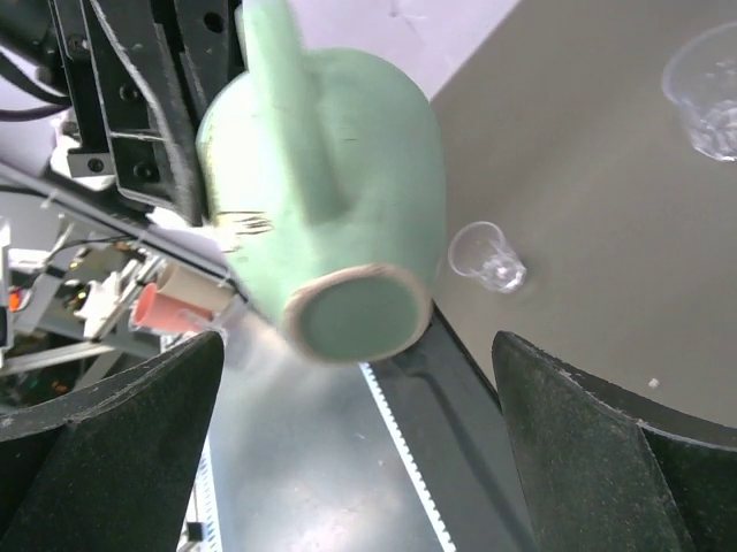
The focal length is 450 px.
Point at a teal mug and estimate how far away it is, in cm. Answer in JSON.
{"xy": [320, 148], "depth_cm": 10.4}
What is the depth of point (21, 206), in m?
0.663
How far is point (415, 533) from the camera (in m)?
0.469
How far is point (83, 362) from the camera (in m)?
2.718
